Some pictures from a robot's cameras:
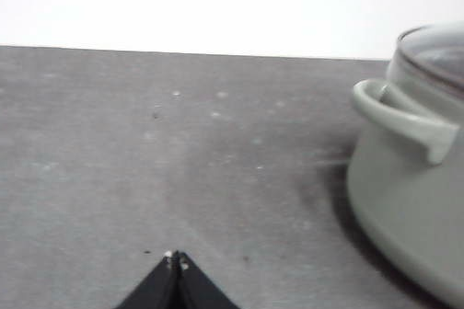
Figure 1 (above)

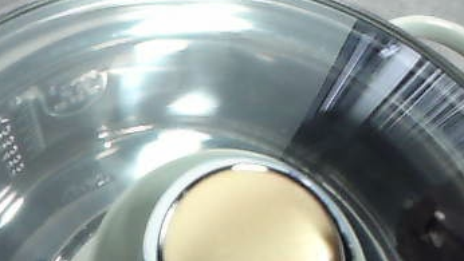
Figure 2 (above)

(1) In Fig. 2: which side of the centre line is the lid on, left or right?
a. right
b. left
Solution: b. left
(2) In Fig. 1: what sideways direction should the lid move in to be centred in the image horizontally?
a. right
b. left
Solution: b. left
